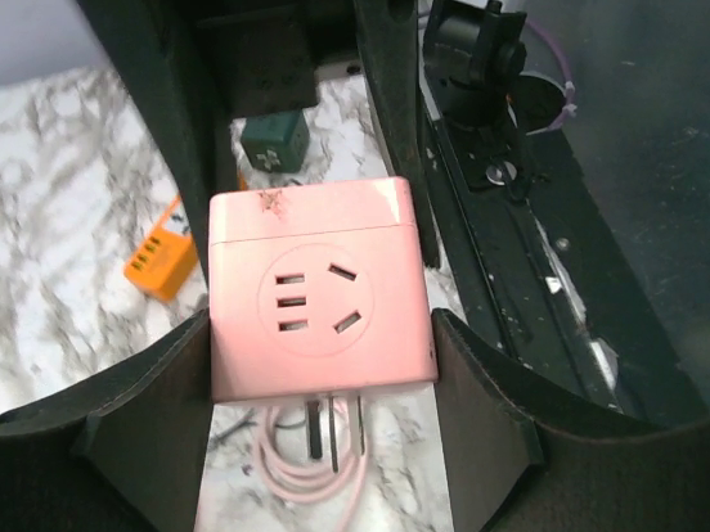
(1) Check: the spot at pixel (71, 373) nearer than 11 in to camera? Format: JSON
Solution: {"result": false}
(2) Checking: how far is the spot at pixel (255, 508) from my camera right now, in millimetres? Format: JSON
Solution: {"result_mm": 402}
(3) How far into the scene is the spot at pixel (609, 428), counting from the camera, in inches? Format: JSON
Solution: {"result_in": 2.6}
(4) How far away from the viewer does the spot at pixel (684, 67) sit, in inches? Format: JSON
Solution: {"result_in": 22.0}
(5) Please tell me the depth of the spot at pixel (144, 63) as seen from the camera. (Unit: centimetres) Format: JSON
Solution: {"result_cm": 13.5}
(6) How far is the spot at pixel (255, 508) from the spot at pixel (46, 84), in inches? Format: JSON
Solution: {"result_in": 26.1}
